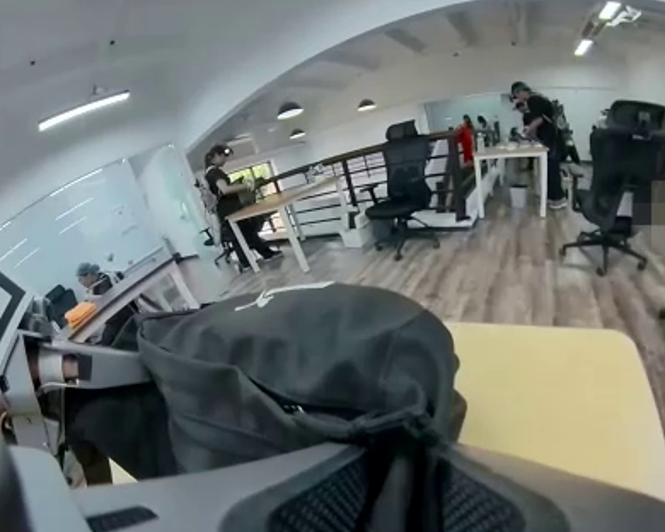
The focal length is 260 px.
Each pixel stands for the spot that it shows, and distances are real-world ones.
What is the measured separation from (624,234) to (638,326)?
0.646 meters

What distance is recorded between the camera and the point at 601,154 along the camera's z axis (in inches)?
34.98

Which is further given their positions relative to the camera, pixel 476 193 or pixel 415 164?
pixel 476 193

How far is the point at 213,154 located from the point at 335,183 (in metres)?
1.538

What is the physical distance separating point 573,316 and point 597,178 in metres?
0.852

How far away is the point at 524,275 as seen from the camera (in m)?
1.452

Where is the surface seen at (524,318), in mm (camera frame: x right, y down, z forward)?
(1028, 255, 1116)

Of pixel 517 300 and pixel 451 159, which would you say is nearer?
pixel 517 300

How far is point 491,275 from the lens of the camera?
1.584 metres

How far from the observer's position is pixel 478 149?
253.2 cm

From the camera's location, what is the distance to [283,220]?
2.546 metres

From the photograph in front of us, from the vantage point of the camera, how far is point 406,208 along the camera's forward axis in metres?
2.145

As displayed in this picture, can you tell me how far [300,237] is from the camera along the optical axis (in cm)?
395.9

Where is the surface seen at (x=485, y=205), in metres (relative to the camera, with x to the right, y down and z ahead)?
(2.005, -0.904, 3.097)

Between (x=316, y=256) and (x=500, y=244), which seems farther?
(x=316, y=256)

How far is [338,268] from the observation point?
2.557 metres

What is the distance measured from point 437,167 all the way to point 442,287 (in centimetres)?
154.5
